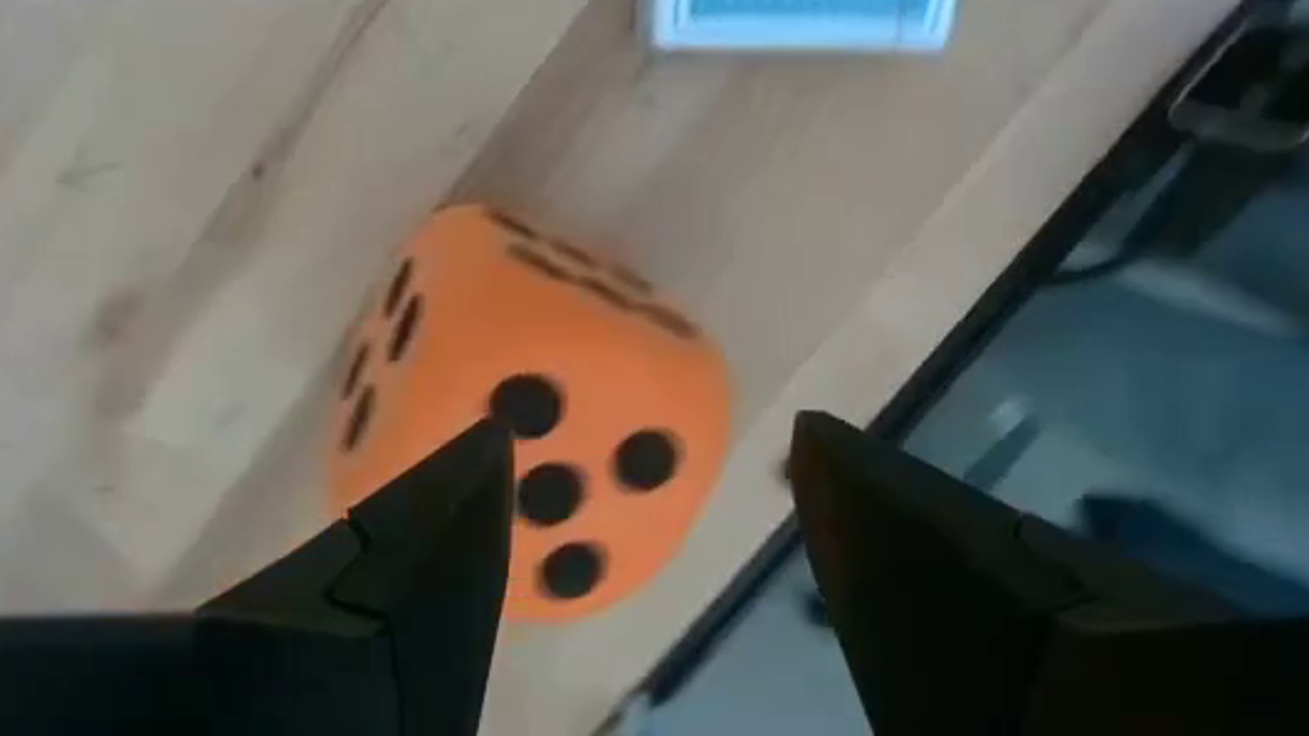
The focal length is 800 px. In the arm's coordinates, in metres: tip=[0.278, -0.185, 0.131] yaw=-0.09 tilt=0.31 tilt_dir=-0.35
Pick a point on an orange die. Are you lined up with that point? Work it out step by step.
Orange die: pixel (527, 337)
Where the gripper would land: (523, 255)
Error right in the picture ≈ -0.003 m
Error up in the picture ≈ -0.011 m
Picture right, in the arm's axes = (cos(yaw), sin(yaw)) = (cos(-0.09), sin(-0.09)) = (0.996, -0.090)
Picture up, in the arm's axes = (-sin(yaw), cos(yaw)) = (0.090, 0.996)
Move = error right * picture right + error up * picture up = -0.003 * (0.996, -0.090) + (-0.011) * (0.090, 0.996) = (-0.004, -0.011) m
Goal = tip + move = (0.278, -0.185) + (-0.004, -0.011) = (0.274, -0.196) m
Distance to move = sqrt((-0.004)^2 + (-0.011)^2) = 0.012 m
Lined up (within 0.02 m)? 0.012 < 0.02, so yes
